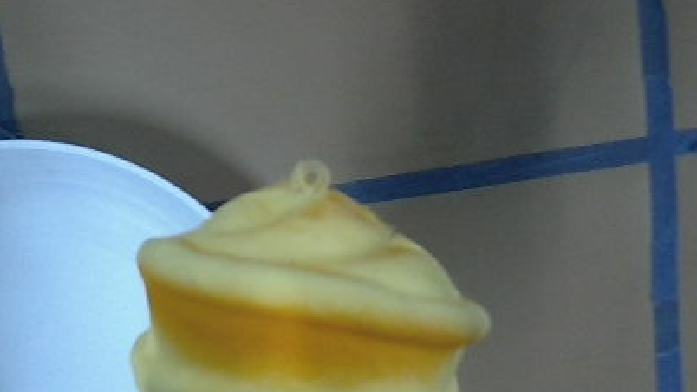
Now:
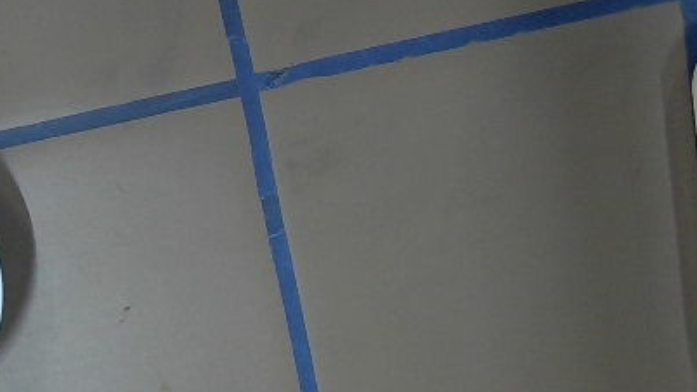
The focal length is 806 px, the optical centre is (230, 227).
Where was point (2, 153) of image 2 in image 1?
hidden
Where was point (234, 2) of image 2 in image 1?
[662, 28]
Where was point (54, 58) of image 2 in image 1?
[385, 94]
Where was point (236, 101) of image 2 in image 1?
[641, 168]
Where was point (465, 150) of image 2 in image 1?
out of view
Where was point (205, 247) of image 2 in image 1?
[563, 364]
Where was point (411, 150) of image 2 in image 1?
out of view
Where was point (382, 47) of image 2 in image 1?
out of view
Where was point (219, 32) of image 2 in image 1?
[632, 69]
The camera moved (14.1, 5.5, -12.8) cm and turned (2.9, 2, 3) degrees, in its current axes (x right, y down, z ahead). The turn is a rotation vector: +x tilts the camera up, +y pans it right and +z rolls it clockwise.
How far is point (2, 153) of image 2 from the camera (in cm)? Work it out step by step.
Match in image 1: hidden, so can't triangulate
Depth ≈ 45.1 cm
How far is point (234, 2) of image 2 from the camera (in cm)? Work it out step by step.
Match in image 1: (662, 28)
Lens distortion: small
With the camera's turn undone = (662, 28) rotated by (-2.9, -2, -3) degrees = (612, 53)
Parallax in x = 612 − 234 = 378 px
Pixels from centre = 612 − 230 = 382 px
Depth = (focal length × move right − pixels from centre × move ahead) / parallax = (806 × 14.1 − 382 × (-12.8)) / 378 = (11364.6 − (-4889.6)) / 378 = 16254.2 / 378 = 43.0 cm
